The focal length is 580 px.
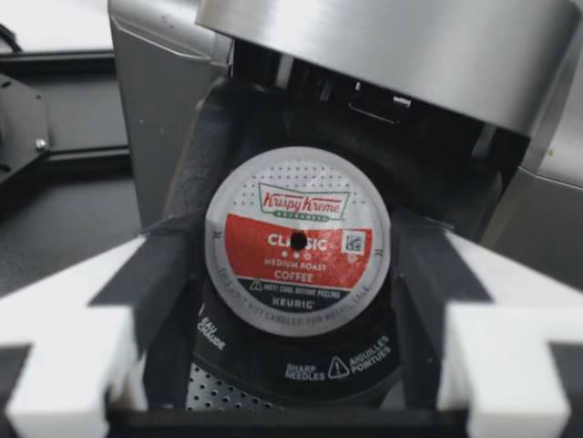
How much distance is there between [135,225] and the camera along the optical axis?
0.525m

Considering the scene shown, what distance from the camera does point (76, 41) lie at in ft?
2.280

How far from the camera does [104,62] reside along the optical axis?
2.164 feet

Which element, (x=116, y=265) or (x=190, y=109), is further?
(x=190, y=109)

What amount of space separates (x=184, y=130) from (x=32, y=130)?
34.9cm

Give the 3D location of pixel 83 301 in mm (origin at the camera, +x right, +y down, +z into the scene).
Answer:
(-26, 9, 74)

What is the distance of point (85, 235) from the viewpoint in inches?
19.99

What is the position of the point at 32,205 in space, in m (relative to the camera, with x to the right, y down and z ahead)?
(-0.230, -0.020, 0.521)

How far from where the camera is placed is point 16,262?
0.477m

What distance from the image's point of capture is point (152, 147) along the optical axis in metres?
0.270

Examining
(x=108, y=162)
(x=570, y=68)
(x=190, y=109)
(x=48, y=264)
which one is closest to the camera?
(x=570, y=68)

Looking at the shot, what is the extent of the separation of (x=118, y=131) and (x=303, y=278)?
519 millimetres

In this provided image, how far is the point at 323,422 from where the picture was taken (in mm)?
60

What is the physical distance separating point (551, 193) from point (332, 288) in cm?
13.8

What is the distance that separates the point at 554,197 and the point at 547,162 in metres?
0.015

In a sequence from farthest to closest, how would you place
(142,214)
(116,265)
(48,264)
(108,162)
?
(108,162) > (48,264) > (142,214) > (116,265)

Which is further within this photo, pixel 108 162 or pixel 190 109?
pixel 108 162

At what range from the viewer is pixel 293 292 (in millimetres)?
118

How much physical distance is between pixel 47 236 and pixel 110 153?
0.104 m

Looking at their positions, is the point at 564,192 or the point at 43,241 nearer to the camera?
the point at 564,192

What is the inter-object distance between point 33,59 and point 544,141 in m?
0.575

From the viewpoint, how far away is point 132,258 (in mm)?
90

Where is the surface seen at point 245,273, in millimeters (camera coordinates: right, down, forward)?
(-9, 9, 119)
